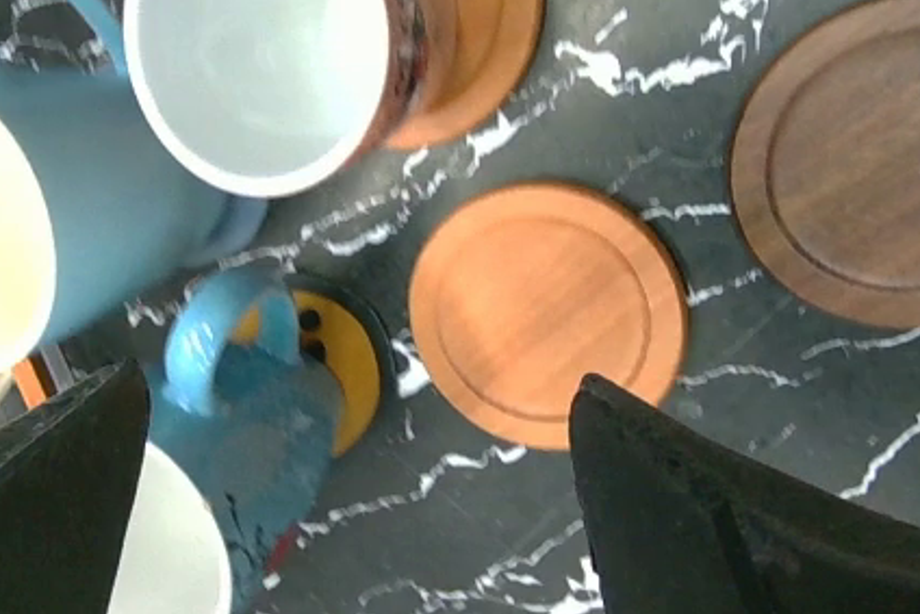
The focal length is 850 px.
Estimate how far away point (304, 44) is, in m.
0.236
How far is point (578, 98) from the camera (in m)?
0.256
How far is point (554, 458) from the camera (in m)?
0.292
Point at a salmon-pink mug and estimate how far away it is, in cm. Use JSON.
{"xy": [289, 35], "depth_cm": 23.1}
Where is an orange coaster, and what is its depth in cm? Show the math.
Position in the image: (541, 287)
Edge pixels: (429, 368), (666, 252)
Size in pixels = √((666 − 429)² + (368 − 252)²) = 264 px
Real size ≈ 8.8 cm
Depth = focal length × real size ÷ size in pixels = 850 × 8.8 ÷ 264 = 28.3 cm
